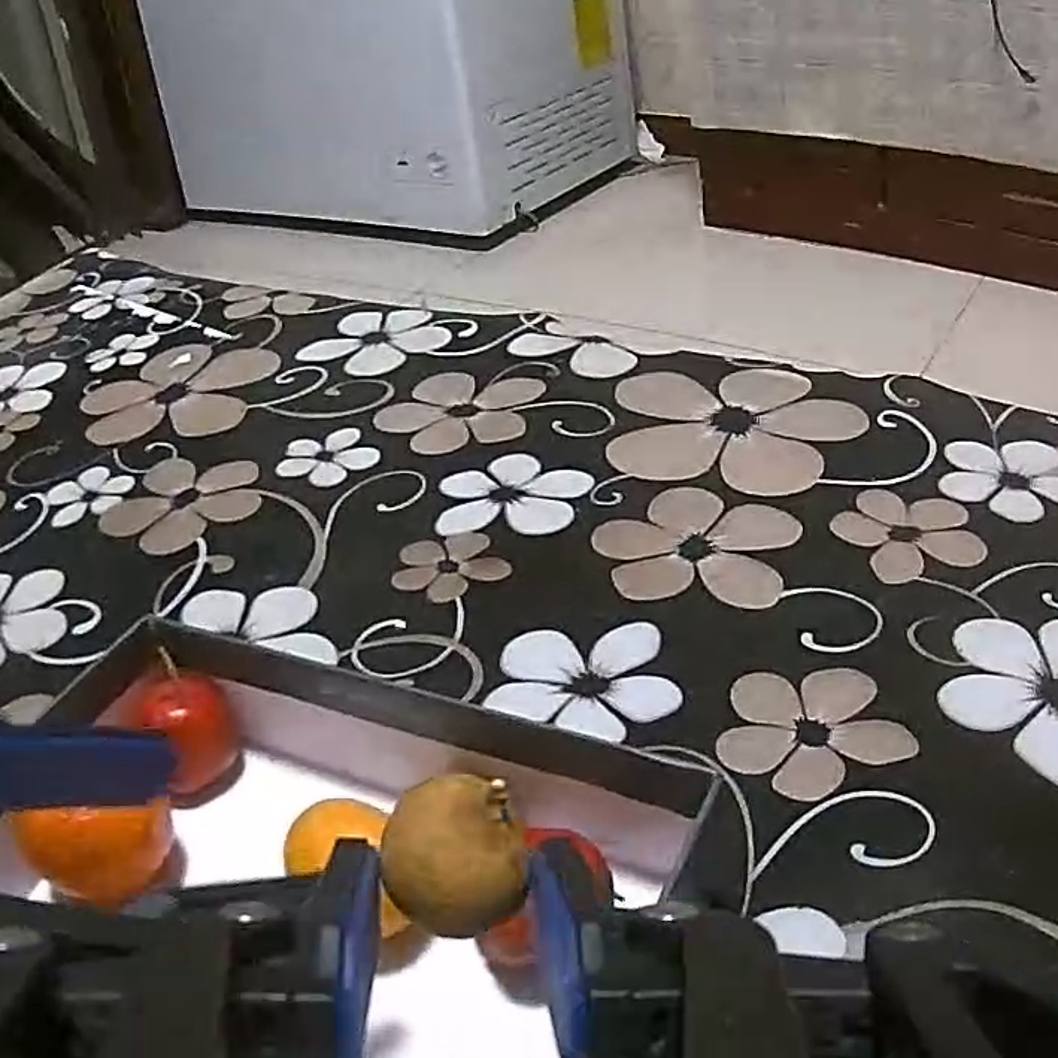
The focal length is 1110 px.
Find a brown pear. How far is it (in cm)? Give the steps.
Position in the image: (449, 845)
Edge pixels: (454, 773), (454, 936)
Span in the image = 936 - 773 = 163 px
Physical span: about 2.2 cm
Depth = focal length * physical span / span in the image = 1110 * 2.2 / 163 = 15.0 cm
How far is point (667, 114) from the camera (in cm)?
208.3
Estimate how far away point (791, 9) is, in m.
1.451
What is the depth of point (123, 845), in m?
0.267
